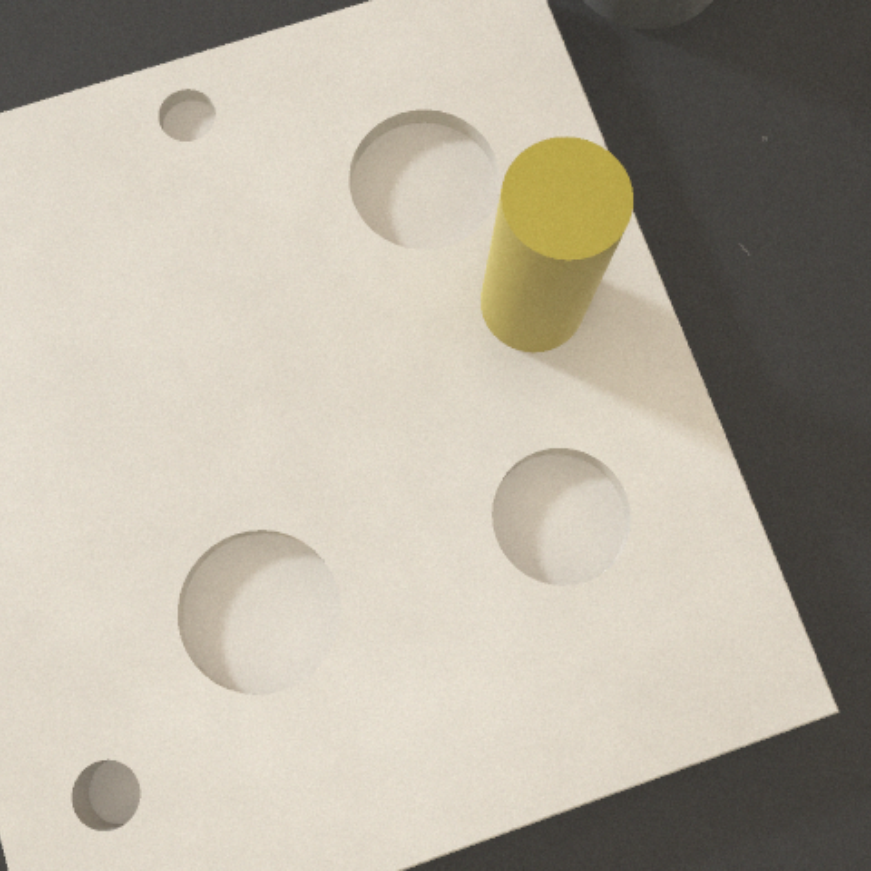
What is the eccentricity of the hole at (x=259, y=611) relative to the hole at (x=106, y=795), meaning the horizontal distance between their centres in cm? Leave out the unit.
5.5

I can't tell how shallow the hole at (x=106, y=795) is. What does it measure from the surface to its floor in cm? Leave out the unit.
1.5

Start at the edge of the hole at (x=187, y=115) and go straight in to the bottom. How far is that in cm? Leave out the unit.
0.6

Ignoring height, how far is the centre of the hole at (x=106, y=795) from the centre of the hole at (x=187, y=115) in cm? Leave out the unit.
17.3

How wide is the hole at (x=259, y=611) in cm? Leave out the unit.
3.9

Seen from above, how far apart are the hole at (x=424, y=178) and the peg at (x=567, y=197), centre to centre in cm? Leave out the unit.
4.4

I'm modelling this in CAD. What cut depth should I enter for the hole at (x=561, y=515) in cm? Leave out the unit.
0.8

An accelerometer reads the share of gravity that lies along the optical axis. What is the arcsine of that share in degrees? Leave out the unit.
77

